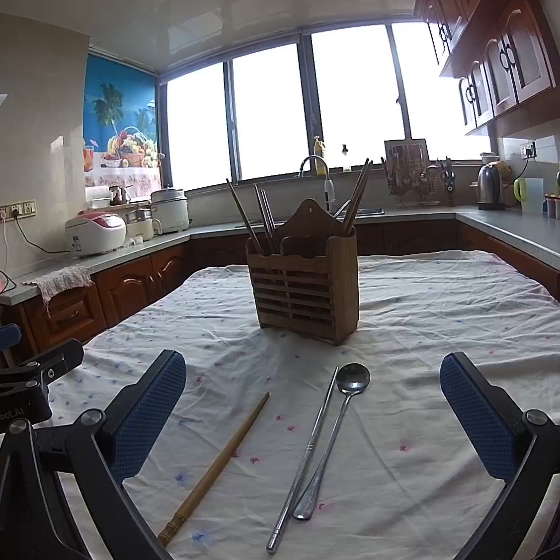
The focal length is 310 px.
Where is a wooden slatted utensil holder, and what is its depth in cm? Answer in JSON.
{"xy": [305, 291], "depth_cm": 39.7}
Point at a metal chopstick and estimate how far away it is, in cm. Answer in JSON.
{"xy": [289, 500], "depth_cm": 16.4}
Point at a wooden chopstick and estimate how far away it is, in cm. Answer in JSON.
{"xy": [217, 466], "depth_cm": 19.4}
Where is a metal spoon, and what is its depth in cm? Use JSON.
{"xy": [353, 381], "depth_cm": 28.7}
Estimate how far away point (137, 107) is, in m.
1.973
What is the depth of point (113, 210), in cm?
160.4
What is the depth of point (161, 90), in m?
2.203
